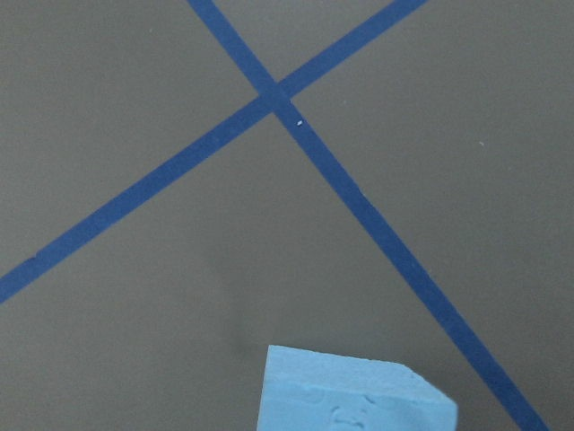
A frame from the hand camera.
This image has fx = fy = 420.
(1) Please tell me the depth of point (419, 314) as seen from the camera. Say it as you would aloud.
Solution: Seven inches
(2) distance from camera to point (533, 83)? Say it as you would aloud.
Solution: Eight inches
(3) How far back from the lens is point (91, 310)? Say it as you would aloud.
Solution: Seven inches
